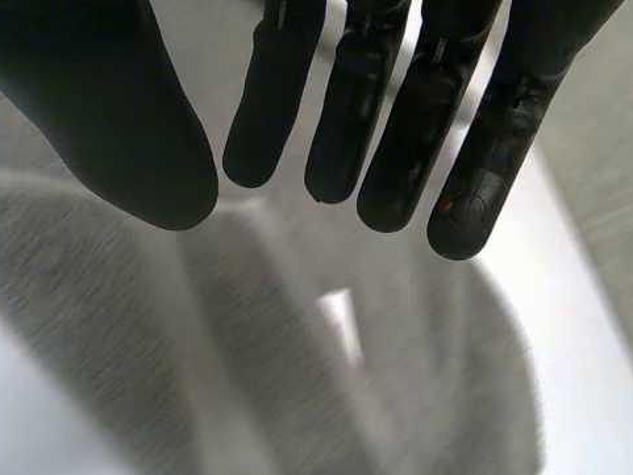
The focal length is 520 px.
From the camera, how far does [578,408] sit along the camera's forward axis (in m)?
0.458

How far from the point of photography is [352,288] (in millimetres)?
316

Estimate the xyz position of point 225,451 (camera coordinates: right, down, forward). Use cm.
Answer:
(-4.0, 9.4, 22.4)

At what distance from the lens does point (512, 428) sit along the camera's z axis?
1.088ft

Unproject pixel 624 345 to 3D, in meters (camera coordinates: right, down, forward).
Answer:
(0.352, 0.124, 0.599)

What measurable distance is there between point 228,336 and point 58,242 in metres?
0.088

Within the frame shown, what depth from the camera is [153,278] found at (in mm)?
230

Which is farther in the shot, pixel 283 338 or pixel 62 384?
pixel 283 338

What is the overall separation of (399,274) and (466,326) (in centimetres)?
5.9

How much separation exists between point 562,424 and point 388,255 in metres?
0.223

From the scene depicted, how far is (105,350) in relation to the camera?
0.675ft

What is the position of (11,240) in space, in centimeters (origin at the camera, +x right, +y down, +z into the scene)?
(-12.3, 0.1, 20.3)

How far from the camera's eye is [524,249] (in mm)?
536

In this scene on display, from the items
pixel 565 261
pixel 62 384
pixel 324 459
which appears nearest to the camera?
pixel 62 384

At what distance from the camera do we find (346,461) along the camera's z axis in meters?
0.260

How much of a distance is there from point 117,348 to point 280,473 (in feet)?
0.313

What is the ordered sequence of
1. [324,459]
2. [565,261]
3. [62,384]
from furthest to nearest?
[565,261]
[324,459]
[62,384]

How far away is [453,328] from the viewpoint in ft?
1.137

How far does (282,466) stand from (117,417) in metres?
0.083

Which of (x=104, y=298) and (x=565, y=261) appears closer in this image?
(x=104, y=298)

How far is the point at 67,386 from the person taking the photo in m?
0.191

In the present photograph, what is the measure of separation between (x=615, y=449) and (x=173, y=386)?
1.421 ft

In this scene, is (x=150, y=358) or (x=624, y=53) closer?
(x=150, y=358)
